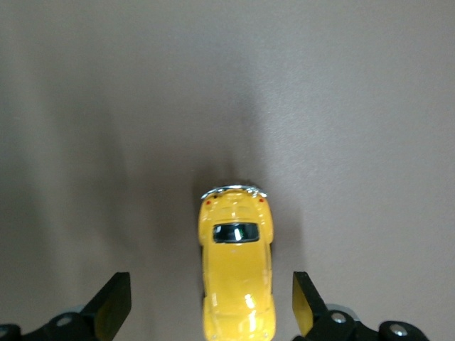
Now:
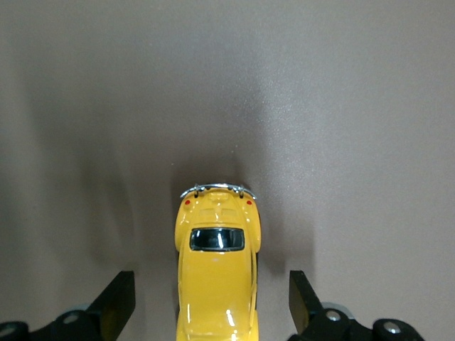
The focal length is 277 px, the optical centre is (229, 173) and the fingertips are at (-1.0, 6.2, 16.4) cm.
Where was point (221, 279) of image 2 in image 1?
[240, 265]
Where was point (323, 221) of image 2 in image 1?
[327, 213]
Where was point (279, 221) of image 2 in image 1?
[287, 215]
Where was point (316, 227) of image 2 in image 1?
[321, 220]
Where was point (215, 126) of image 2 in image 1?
[219, 129]
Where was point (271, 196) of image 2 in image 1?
[280, 194]
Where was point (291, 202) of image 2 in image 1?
[297, 198]
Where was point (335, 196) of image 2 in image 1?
[336, 191]
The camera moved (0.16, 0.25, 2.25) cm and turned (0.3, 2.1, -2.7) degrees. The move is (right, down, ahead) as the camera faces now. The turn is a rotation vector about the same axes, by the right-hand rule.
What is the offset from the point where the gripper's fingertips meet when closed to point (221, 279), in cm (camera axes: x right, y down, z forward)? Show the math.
Same point in image 1: (240, 265)
Lens distortion: small
Corrected for the turn = (240, 265) rotated by (-0.3, -2.1, 2.7) degrees = (225, 267)
Disparity in y = 267 − 279 = -12 px
Pixels from centre = 267 − 173 = 94 px
Depth = (focal length × move down − pixels from centre × move ahead) / disparity = (277 × 0.25 − 94 × 2.25) / (-12) = (69.25 − 211.5) / (-12) = -142.25 / (-12) = 11.9 cm
Right of the camera = (x − centre x) × depth / focal length = (221 − 229) × 11.9 / 277 = -0.3 cm
Down from the camera = (y − centre y) × depth / focal length = (279 − 173) × 11.9 / 277 = 4.6 cm
From the fingertips = (right, down, depth) − fingertips = (-0.3, 4.6, 11.9) − (-1.0, 6.2, 16.4) = (0.7, -1.6, -4.5) cm
Would closing now pinch that exact spot? no
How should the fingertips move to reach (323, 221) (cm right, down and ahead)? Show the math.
Same point in image 1: (327, 213)
Lens distortion: small
Corrected for the turn = (327, 213) rotated by (-0.3, -2.1, 2.7) degrees = (314, 218)
Disparity in x = 314 − 323 = -9 px, too small to triangulate
Depth ≈ 15.8 cm
Right of the camera = (x − centre x) × depth / focal length = (323 − 229) × 15.8 / 277 = 5.4 cm
Down from the camera = (y − centre y) × depth / focal length = (221 − 173) × 15.8 / 277 = 2.7 cm
From the fingertips = (right, down, depth) − fingertips = (5.4, 2.7, 15.8) − (-1.0, 6.2, 16.4) = (6.4, -3.5, -0.6) cm
Would closing now pinch that exact spot? no
